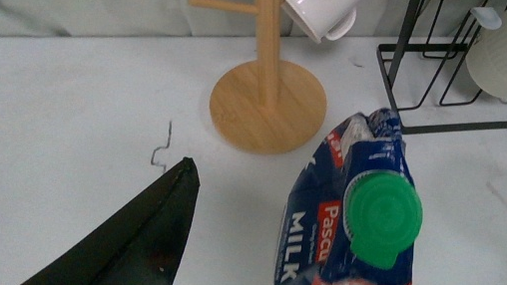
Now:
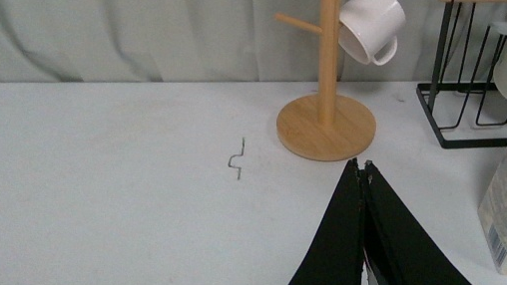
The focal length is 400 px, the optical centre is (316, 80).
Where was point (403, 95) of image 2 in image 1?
[362, 58]
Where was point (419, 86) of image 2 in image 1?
[381, 47]
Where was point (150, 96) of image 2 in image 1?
[54, 58]
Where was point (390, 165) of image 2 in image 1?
hidden
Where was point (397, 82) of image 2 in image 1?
[356, 38]
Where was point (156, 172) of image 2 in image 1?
[61, 174]
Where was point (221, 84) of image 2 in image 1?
[144, 40]
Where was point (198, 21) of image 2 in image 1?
out of view
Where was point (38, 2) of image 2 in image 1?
out of view
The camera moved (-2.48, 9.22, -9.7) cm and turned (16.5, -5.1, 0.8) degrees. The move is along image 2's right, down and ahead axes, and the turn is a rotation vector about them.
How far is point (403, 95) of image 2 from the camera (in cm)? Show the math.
Same point in image 1: (362, 58)
Lens distortion: small
Corrected for the turn = (362, 58) rotated by (-16.5, 5.1, -0.8) degrees = (401, 175)
Parallax in y = 175 - 95 = 80 px
Pixels from centre = 175 - 80 = 95 px
Depth = (focal length * move down - pixels from centre * move ahead) / parallax = (400 * 9.22 - 95 * (-9.7)) / 80 = (3688 - (-921.5)) / 80 = 4609.5 / 80 = 57.6 cm
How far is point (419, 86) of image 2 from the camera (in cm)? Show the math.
Same point in image 1: (381, 47)
Lens distortion: small
Corrected for the turn = (381, 47) rotated by (-16.5, 5.1, -0.8) degrees = (420, 163)
Parallax in y = 163 - 86 = 77 px
Pixels from centre = 163 - 80 = 83 px
Depth = (focal length * move down - pixels from centre * move ahead) / parallax = (400 * 9.22 - 83 * (-9.7)) / 77 = (3688 - (-805.1)) / 77 = 4493.1 / 77 = 58.4 cm
